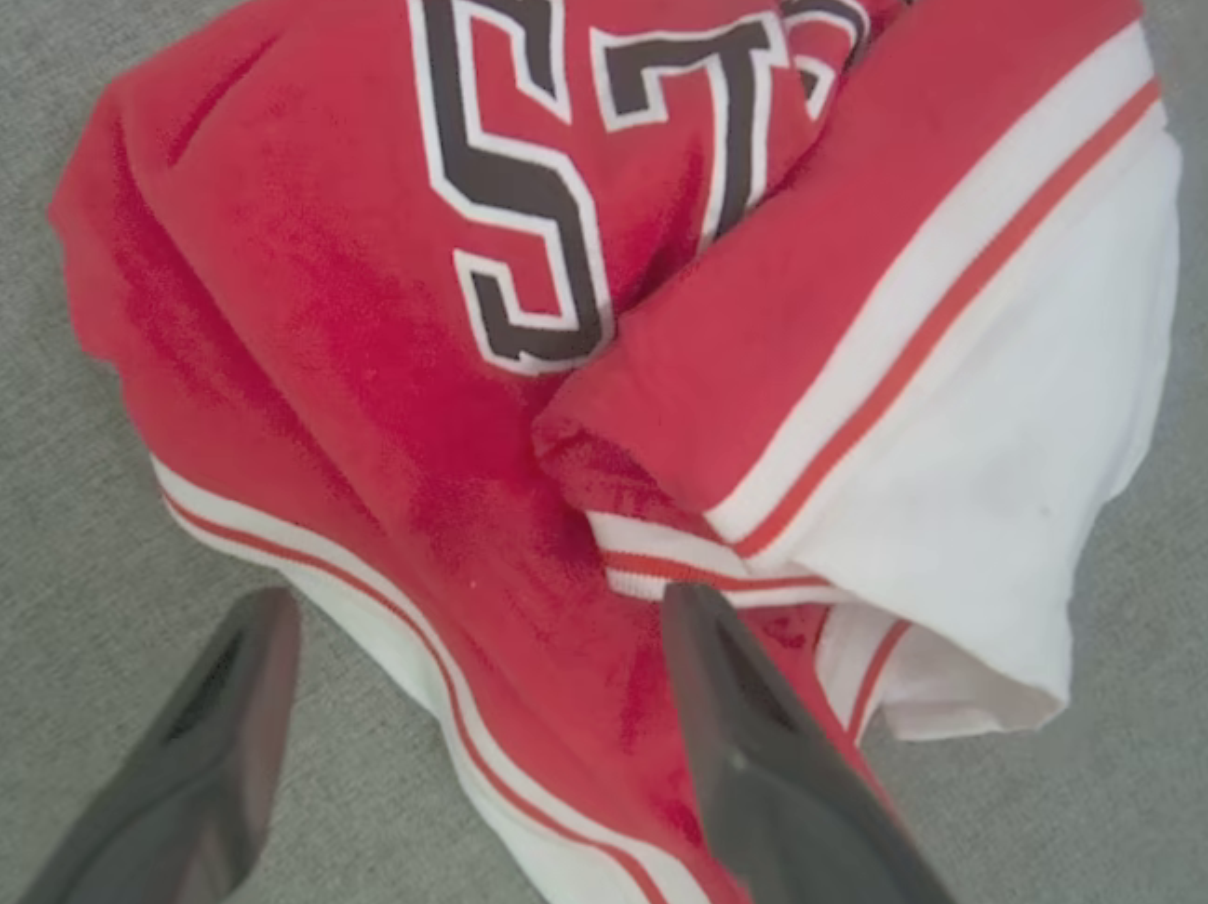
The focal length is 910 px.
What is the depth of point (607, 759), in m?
0.16
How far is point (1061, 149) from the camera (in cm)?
12.7
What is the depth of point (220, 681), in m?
0.09
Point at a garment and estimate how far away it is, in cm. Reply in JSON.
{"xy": [618, 283], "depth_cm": 13.4}
